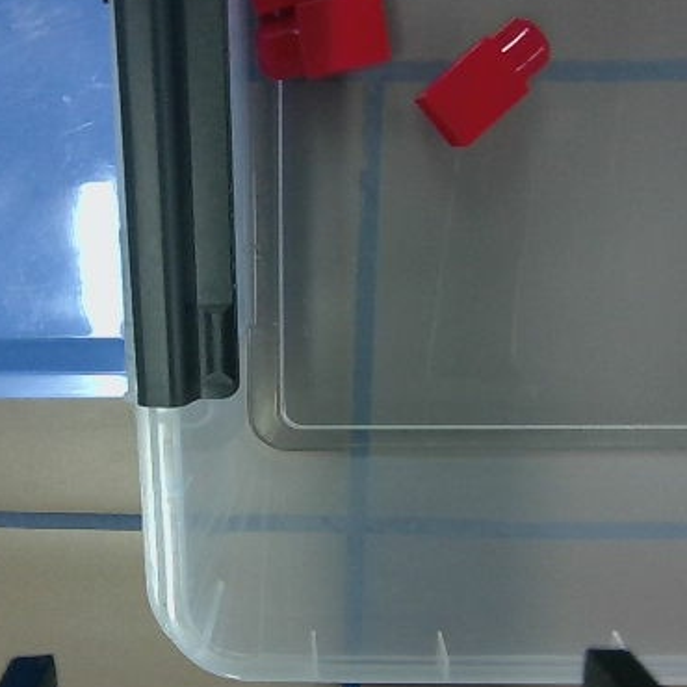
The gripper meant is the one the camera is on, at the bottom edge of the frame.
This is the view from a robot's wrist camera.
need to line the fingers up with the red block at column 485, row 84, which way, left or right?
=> right
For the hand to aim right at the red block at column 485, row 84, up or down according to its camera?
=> up
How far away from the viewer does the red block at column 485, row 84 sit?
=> roughly 37.6 cm
